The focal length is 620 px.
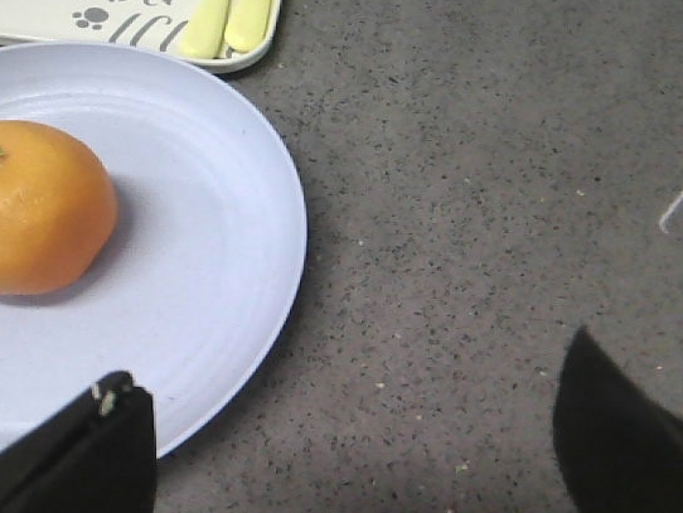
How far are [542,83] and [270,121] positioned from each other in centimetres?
16.3

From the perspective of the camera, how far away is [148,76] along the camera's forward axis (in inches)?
12.43

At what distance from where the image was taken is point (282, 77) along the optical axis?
0.354 meters

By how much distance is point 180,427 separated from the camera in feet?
0.735

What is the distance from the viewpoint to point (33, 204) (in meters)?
0.228

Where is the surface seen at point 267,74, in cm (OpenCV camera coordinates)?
(-4.2, -10.4, 35.5)

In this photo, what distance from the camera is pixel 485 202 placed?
1.046ft

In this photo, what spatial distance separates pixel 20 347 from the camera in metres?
0.259

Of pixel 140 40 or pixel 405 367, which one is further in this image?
pixel 140 40

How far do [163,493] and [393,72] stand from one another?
0.833 feet

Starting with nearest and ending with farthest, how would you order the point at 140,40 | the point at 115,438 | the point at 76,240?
the point at 115,438 → the point at 76,240 → the point at 140,40

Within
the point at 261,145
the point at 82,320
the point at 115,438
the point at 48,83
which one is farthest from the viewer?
the point at 48,83

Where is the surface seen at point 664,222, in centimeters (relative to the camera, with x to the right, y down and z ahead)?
(16.5, -1.8, 32.1)

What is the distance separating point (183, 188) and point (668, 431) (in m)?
0.258

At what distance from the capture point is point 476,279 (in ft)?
0.967

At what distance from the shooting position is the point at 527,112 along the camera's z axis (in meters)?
0.354

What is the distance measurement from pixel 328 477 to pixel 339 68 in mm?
228

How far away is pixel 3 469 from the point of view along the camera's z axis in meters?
0.081

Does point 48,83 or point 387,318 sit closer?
point 387,318

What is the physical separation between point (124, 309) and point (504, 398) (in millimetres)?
168

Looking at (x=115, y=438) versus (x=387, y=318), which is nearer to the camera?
(x=115, y=438)

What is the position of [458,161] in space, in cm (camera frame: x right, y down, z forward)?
(6.2, -5.1, 33.2)

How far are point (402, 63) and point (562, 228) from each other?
137mm
